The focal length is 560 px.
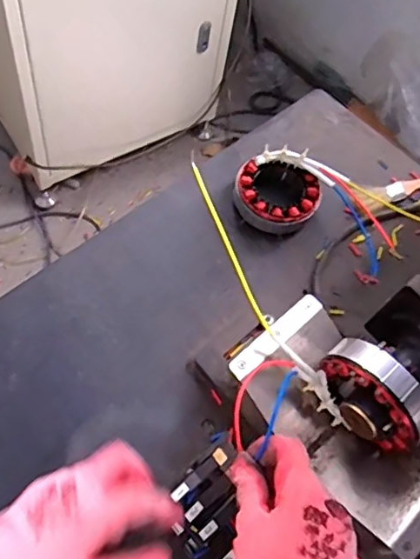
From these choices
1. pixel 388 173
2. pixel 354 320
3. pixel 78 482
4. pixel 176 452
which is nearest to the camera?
pixel 78 482

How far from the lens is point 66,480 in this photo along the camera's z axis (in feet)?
1.318

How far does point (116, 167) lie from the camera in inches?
58.33

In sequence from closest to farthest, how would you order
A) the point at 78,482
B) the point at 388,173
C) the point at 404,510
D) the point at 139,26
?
1. the point at 78,482
2. the point at 404,510
3. the point at 388,173
4. the point at 139,26

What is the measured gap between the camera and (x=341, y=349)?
45.3 centimetres

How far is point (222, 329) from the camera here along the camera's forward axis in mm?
538

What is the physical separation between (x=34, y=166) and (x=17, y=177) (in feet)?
0.567

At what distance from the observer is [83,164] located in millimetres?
1358

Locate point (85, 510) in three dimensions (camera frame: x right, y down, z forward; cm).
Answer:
(-8.3, 15.1, 38.3)

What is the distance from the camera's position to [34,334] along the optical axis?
20.08 inches

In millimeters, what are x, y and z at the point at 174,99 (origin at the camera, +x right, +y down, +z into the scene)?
(-89, -450, 1354)

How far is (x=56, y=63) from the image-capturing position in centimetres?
110.1

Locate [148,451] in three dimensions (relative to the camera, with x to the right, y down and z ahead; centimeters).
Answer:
(-5.3, 14.3, 48.9)

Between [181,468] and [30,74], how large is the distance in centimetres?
91.2

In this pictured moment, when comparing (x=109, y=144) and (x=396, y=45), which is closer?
(x=396, y=45)

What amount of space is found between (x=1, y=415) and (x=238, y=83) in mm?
1450

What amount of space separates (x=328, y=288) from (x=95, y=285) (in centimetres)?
23.2

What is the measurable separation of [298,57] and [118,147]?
783mm

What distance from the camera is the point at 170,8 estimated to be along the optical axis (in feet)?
3.726

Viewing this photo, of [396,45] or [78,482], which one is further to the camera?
[396,45]

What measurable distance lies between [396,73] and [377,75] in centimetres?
7.4

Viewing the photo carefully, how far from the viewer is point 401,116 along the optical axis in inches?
50.72

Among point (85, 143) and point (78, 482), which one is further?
point (85, 143)
